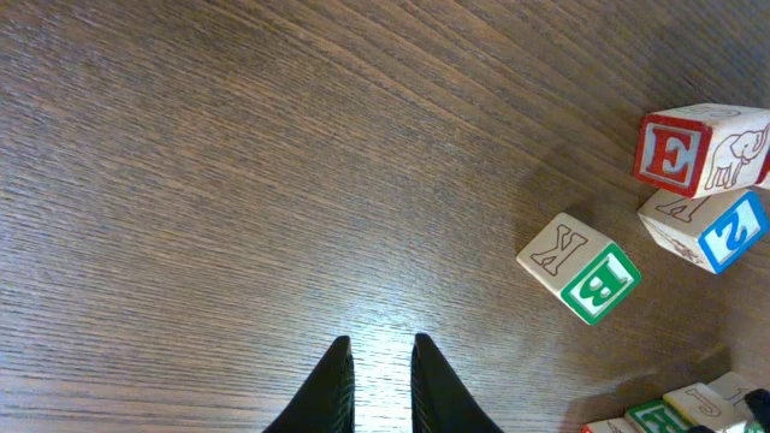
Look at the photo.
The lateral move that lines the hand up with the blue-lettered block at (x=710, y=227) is 13.4 cm to the right.
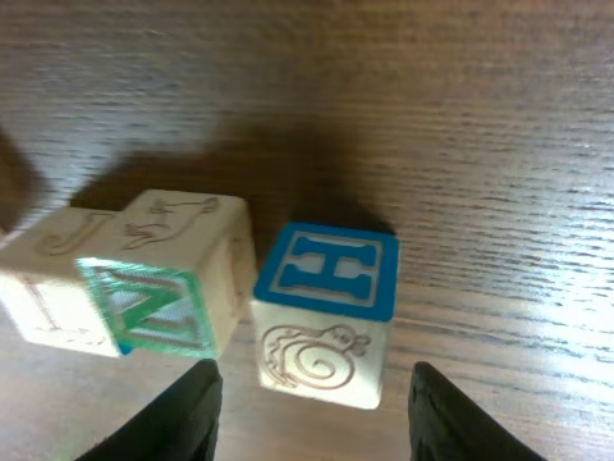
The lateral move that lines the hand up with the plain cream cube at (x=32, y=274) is 6.6 cm to the left.
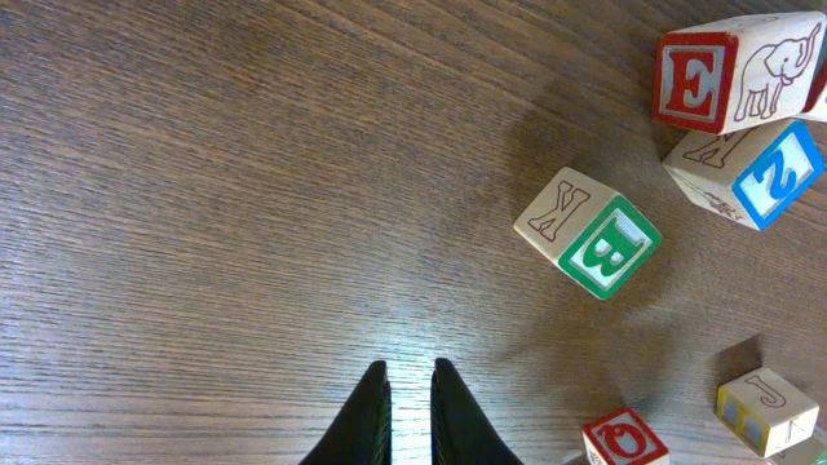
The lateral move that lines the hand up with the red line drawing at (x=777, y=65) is 10.7 cm to the right.
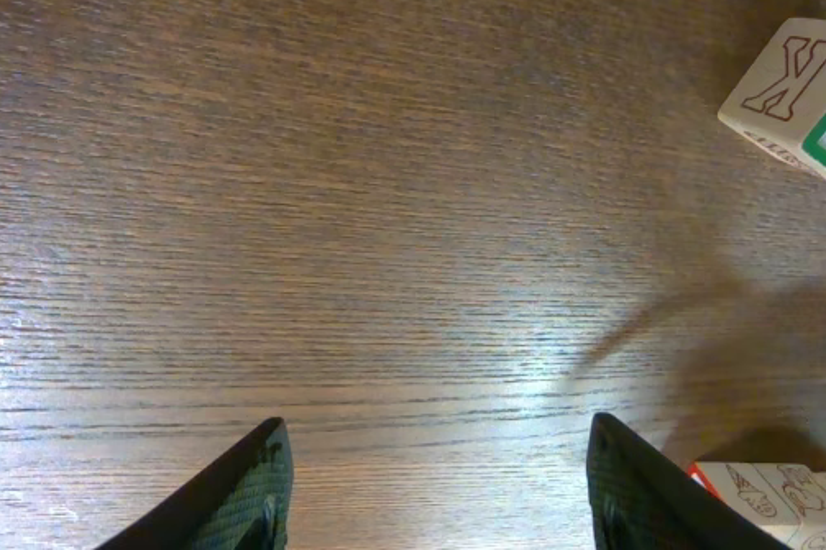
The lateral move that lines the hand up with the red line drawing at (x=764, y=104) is 8.2 cm to the right.
